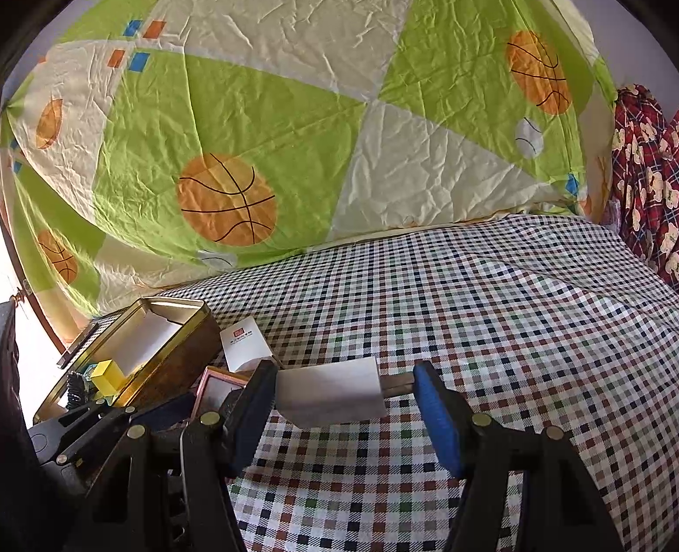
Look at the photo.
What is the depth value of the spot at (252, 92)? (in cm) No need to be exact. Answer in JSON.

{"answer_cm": 29}

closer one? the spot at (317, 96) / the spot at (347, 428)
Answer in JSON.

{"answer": "spot at (347, 428)"}

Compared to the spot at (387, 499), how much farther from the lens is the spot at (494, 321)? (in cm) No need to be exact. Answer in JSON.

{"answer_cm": 10}

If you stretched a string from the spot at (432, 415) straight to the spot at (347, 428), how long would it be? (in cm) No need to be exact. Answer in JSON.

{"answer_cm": 9}

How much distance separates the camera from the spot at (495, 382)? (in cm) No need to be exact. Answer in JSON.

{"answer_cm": 15}

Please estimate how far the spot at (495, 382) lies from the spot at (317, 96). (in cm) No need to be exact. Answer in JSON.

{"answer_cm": 37}

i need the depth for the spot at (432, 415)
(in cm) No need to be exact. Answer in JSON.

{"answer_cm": 8}

